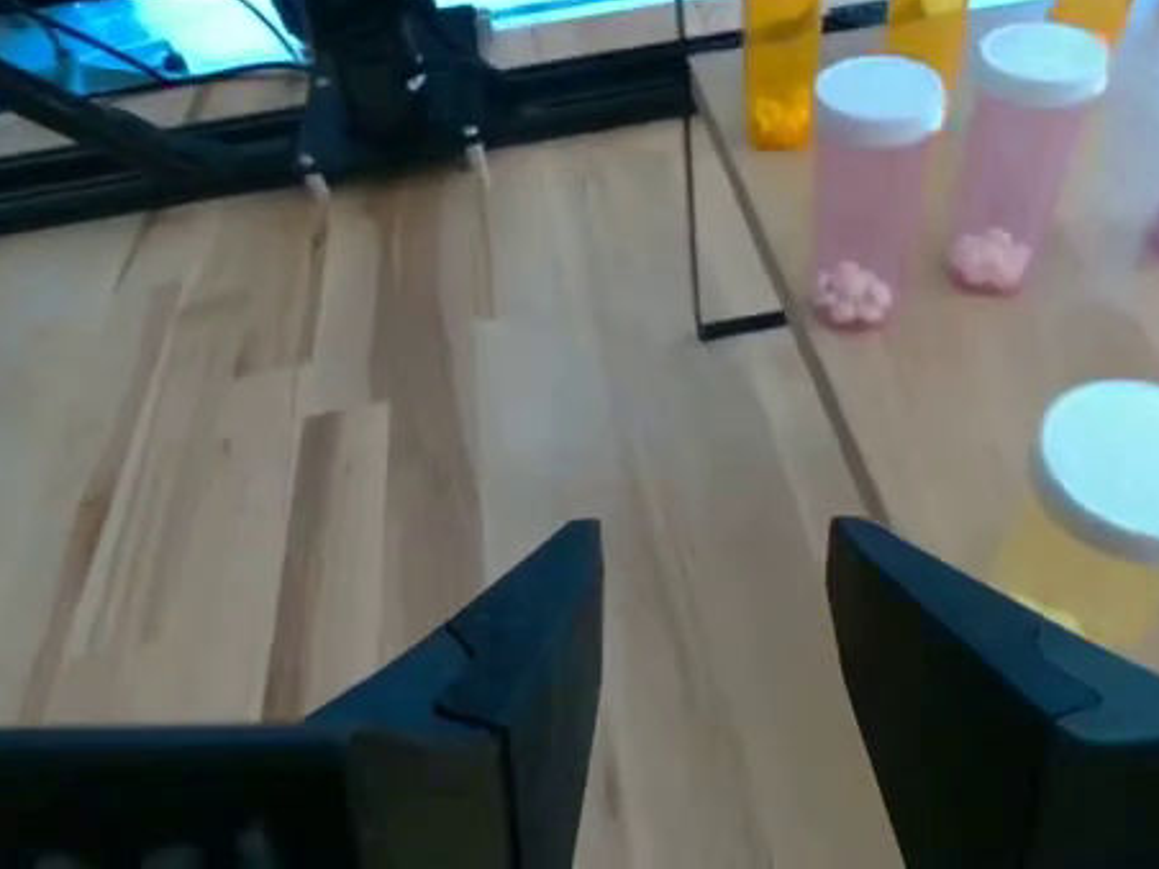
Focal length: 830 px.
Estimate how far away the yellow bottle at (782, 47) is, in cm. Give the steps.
Physical size ≈ 2.2 cm
Edge pixels: (744, 47), (819, 47)
Size in pixels = 819 − 744 = 75 px
Distance = focal length × physical size ÷ size in pixels = 830 × 2.2 ÷ 75 = 24.3 cm
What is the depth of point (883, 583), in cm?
8.6
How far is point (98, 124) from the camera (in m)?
0.51
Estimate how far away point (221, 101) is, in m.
0.65
